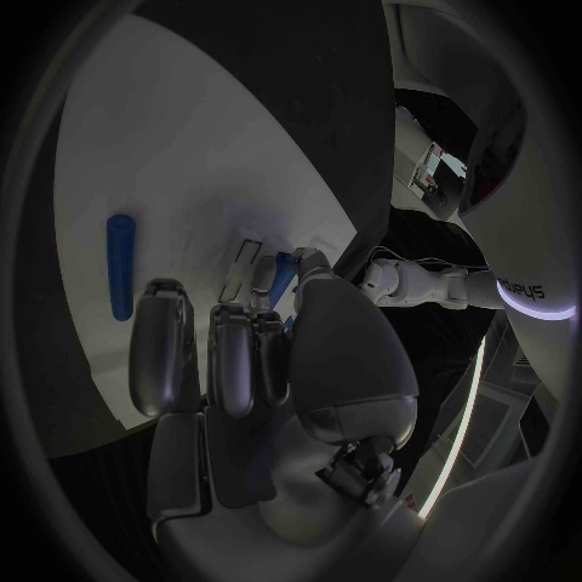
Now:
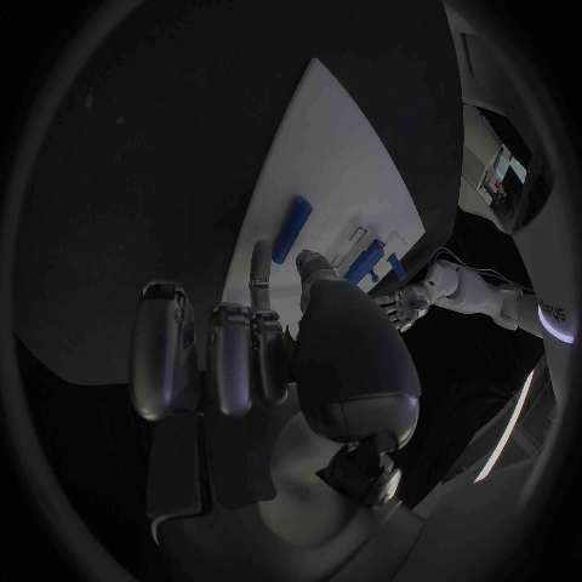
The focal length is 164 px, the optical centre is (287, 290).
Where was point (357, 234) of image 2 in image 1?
[245, 250]
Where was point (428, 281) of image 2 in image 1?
[367, 284]
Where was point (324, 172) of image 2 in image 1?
[154, 164]
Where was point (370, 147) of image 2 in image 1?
[239, 108]
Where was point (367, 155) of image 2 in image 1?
[237, 123]
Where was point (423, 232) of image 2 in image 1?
[355, 233]
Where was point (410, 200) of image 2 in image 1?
[331, 194]
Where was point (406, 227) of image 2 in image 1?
[333, 230]
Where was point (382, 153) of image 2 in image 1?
[267, 118]
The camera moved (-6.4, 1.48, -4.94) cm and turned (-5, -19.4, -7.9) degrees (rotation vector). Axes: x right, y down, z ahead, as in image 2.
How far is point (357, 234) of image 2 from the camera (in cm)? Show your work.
Same point in image 1: (245, 250)
Lens distortion: too large to triangulate
Depth by eye: about 17.6 cm
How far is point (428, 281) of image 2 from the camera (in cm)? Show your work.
Same point in image 1: (367, 284)
Lens distortion: too large to triangulate
Depth by eye: about 38.3 cm
